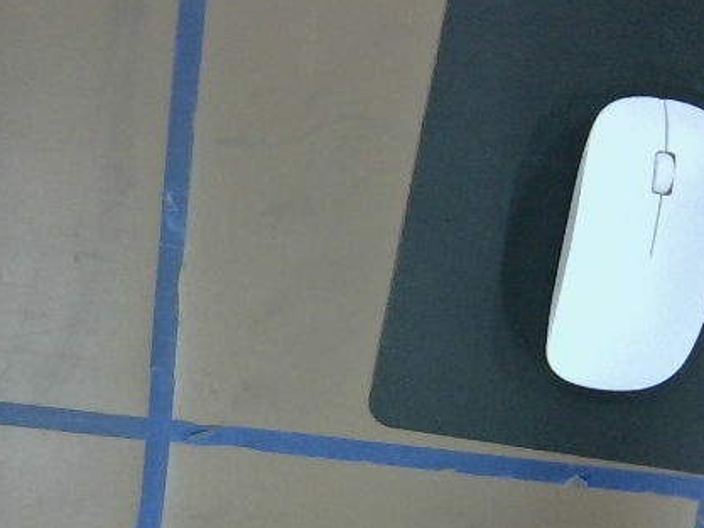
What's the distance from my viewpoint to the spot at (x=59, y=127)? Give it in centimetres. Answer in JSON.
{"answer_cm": 29.3}
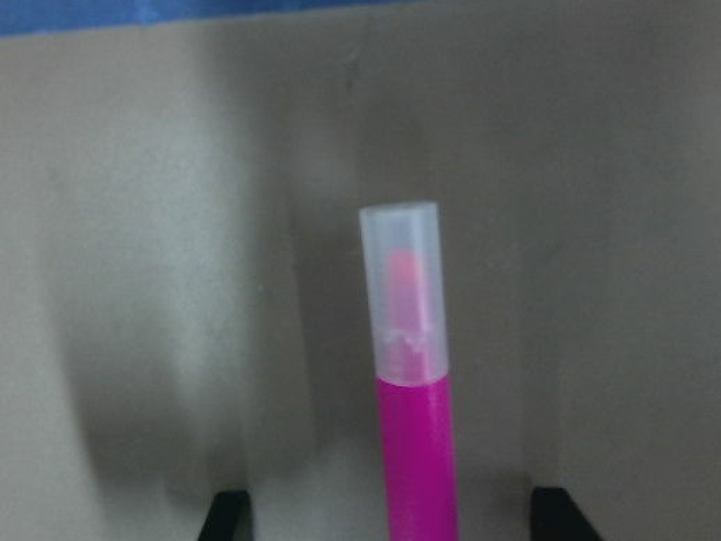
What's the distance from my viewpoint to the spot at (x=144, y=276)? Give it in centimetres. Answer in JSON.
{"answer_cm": 13.6}
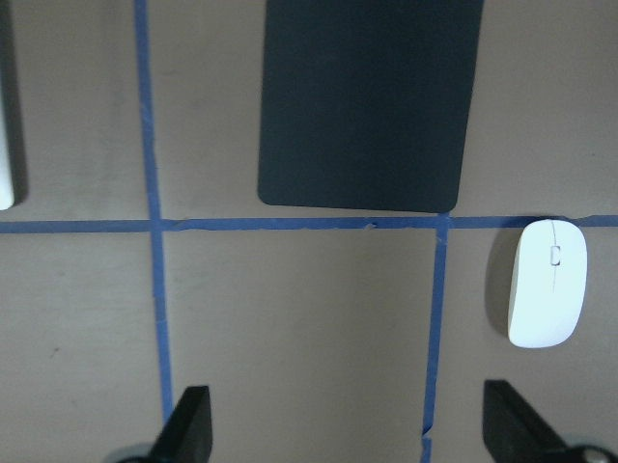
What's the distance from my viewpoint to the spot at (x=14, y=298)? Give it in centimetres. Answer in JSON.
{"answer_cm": 38.0}
